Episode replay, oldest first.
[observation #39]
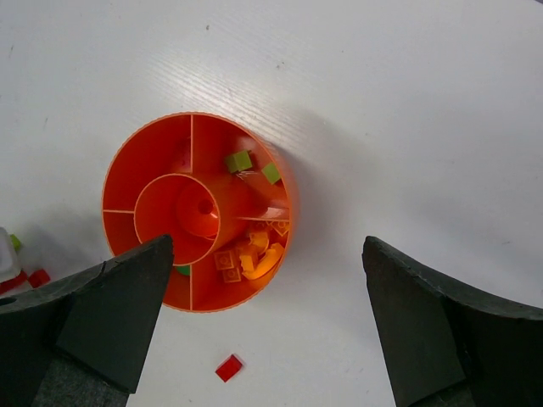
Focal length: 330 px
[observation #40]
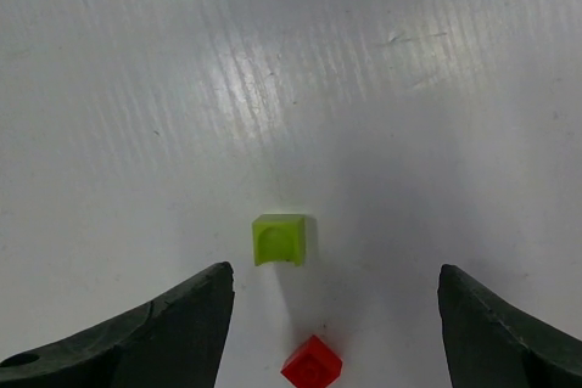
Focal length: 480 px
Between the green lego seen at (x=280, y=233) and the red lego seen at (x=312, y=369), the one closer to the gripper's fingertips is the green lego.
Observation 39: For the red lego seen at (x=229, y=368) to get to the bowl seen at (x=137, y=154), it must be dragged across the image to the left.
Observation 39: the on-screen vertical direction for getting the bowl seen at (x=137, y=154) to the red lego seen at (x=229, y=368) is down
